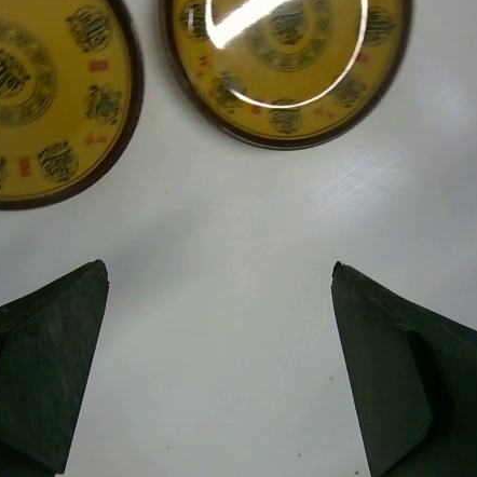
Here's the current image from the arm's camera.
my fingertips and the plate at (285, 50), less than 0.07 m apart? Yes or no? no
